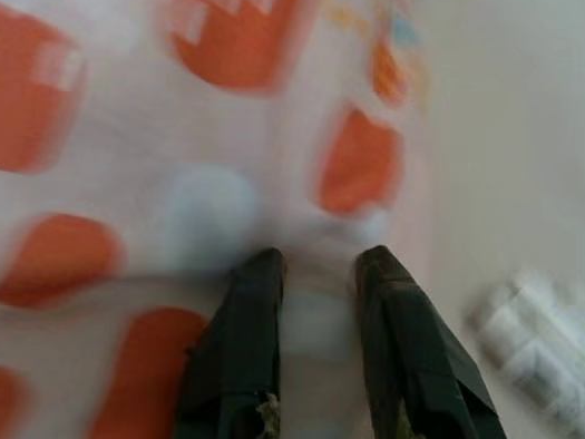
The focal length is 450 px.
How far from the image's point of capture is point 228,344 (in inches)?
2.81

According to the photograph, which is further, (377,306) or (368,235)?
(368,235)

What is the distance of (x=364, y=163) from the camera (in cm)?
10.5

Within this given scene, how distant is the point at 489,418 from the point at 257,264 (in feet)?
0.146

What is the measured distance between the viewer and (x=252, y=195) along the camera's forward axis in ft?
0.328

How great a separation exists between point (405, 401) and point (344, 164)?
0.053m

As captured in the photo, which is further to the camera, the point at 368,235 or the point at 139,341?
the point at 368,235

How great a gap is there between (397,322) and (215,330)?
0.030 m

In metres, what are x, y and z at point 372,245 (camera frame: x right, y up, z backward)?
(0.018, -0.006, -0.104)

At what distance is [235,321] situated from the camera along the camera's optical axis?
7.5cm

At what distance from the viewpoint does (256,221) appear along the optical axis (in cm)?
9.5

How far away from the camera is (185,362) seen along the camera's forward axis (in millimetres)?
75

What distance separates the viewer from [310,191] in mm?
98

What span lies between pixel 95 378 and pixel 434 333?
5.7cm

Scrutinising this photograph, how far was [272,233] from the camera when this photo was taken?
96mm

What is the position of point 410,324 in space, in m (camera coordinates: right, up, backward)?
(0.019, -0.017, -0.075)

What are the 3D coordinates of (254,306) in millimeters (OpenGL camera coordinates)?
(-7, -15, -78)

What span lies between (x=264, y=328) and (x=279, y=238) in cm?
2.6

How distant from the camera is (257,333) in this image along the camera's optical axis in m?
0.073
